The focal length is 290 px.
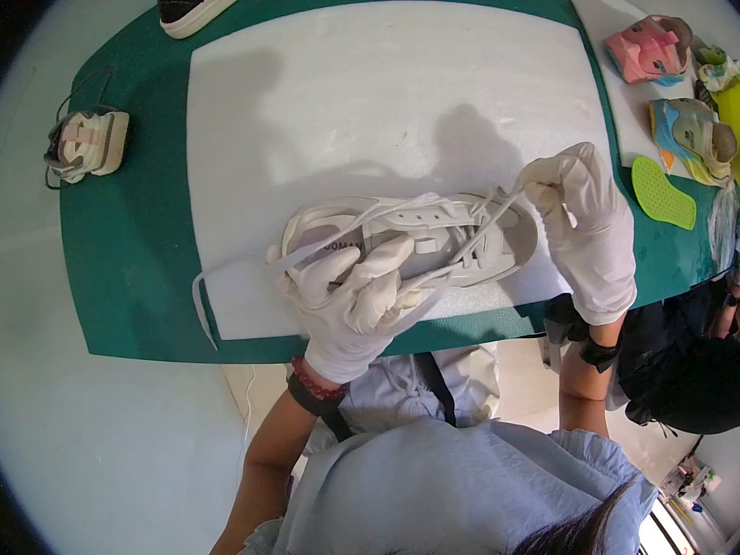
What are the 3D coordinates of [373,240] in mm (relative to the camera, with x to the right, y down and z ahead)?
(3, -30, 231)

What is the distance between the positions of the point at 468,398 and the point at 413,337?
19.1 centimetres

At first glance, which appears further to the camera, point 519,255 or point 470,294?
point 470,294

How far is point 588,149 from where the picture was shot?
139mm

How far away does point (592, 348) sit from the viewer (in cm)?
19.8

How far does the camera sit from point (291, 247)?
0.649 feet

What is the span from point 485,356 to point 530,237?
0.943ft

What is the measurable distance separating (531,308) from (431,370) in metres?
0.191

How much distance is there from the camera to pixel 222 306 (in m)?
0.297

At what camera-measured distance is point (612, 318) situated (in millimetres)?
156

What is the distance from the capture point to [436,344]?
0.316m

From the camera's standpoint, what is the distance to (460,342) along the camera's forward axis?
0.317 metres

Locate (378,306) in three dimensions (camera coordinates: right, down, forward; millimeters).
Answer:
(6, 19, 192)

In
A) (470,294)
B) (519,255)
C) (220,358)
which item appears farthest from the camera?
(220,358)

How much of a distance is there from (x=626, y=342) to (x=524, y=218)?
697mm

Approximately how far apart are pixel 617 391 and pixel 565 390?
0.670m

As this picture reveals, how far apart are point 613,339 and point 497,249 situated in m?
0.141

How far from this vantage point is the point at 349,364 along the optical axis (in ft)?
0.823

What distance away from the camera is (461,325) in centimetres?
30.8

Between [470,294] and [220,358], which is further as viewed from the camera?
[220,358]

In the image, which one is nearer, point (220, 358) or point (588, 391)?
point (588, 391)

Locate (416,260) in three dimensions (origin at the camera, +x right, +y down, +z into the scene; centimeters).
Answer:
(3.9, -1.4, 23.6)

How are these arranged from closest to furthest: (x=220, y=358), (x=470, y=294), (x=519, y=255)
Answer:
(x=519, y=255) < (x=470, y=294) < (x=220, y=358)
